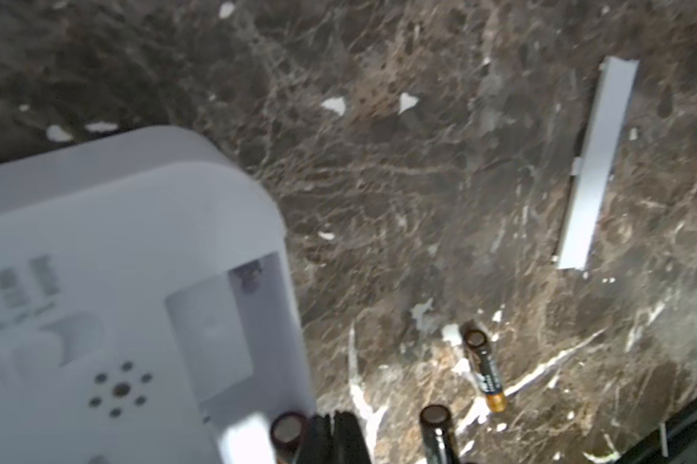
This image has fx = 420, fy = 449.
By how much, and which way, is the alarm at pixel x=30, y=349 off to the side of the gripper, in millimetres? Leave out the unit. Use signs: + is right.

-45

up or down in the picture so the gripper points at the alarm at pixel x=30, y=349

up

